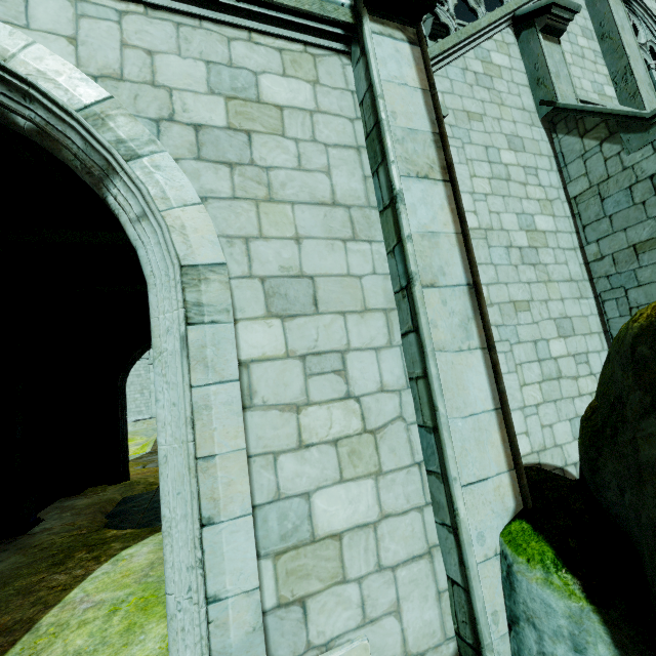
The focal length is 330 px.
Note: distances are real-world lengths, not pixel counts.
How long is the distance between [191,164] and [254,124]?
71 cm

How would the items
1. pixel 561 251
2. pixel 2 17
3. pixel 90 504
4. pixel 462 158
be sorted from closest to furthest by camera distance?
pixel 2 17 → pixel 462 158 → pixel 561 251 → pixel 90 504

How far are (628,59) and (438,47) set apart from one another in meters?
5.74

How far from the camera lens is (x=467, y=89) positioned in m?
6.20

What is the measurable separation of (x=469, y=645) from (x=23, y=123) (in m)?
5.06

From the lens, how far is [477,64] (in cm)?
646

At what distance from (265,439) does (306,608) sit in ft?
3.80

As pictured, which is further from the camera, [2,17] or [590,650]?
[2,17]

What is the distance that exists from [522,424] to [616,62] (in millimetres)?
9505

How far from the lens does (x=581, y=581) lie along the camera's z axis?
2.09 m

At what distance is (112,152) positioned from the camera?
7.64 feet

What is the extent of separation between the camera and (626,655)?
1.84 meters

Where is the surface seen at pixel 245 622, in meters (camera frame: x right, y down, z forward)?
(-0.51, 1.84, 2.04)

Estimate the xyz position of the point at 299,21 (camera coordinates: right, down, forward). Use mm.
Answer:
(-271, -2952, 3154)

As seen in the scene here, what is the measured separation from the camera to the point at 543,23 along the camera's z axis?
21.5 feet

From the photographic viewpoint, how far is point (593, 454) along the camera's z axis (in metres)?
2.30

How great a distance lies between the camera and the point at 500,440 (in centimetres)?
268

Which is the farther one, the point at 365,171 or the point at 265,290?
the point at 365,171

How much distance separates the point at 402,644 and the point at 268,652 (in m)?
1.01

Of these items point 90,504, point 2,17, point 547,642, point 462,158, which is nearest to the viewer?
point 547,642

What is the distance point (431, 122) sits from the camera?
3174 millimetres

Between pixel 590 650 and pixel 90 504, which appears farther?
pixel 90 504

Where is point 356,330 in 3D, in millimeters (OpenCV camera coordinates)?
(241, 22, 2807)
